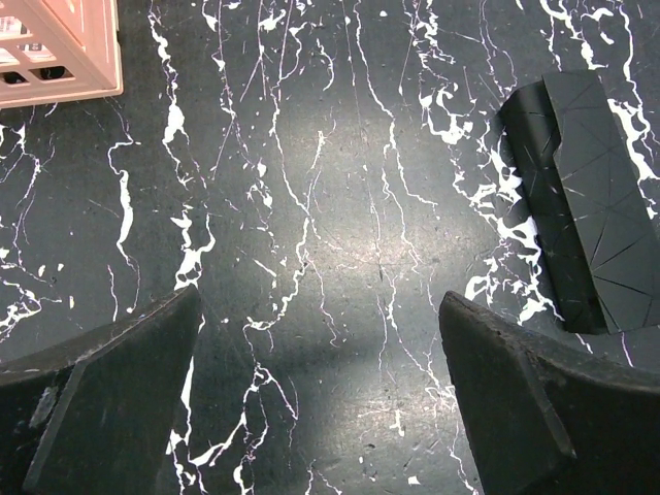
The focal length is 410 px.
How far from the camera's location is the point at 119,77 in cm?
27.3

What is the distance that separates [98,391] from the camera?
84 millimetres

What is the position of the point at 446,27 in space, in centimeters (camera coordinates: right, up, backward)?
(9.0, 16.3, -29.2)

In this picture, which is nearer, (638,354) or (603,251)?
(603,251)

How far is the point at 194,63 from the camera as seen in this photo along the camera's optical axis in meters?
0.281

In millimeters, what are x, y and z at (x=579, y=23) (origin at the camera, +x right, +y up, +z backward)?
(190, 168, -296)

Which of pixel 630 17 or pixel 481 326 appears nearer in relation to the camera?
pixel 481 326

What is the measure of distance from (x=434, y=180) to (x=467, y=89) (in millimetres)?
73

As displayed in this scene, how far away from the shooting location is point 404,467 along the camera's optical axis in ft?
0.804

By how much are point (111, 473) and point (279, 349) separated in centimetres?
16.6

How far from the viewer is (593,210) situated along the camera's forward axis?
0.766ft

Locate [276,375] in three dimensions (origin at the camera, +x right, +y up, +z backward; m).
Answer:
(-0.028, -0.078, -0.251)

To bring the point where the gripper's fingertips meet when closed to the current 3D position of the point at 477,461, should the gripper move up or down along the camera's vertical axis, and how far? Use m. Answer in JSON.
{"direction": "down", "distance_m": 0.041}

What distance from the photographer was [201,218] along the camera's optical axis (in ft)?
0.868

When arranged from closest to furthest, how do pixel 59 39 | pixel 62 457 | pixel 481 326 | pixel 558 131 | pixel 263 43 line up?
pixel 62 457
pixel 481 326
pixel 59 39
pixel 558 131
pixel 263 43

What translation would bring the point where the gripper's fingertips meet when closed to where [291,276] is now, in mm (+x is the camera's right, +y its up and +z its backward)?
(-18, 2, -111)

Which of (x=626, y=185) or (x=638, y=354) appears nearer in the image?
(x=626, y=185)

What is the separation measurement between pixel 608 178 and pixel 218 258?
0.243m

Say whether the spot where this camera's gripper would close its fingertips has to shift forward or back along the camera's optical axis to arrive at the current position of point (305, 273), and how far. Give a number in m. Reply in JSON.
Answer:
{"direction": "forward", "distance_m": 0.112}

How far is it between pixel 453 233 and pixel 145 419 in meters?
0.218

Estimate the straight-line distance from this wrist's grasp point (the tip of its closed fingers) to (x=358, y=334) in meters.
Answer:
0.115

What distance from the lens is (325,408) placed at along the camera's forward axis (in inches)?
9.80

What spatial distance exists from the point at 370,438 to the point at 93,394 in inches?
7.93

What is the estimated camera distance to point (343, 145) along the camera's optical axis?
275mm

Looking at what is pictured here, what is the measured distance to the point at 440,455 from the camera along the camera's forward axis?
24.7cm

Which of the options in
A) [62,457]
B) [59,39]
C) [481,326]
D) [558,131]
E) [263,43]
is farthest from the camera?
[263,43]
